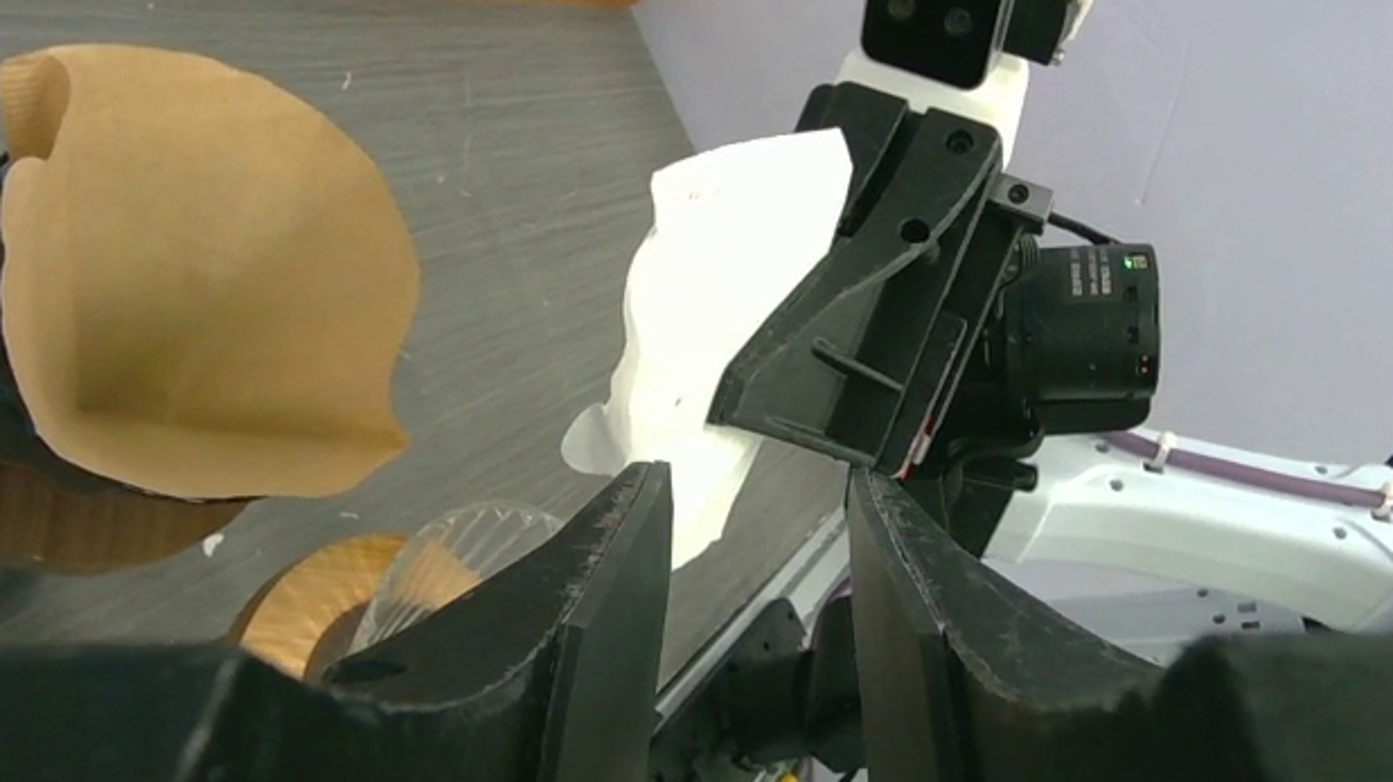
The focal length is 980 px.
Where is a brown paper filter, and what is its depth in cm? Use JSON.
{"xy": [208, 280], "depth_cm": 25.7}
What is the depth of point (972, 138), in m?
0.267
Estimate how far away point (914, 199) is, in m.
0.258
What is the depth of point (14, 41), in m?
0.403
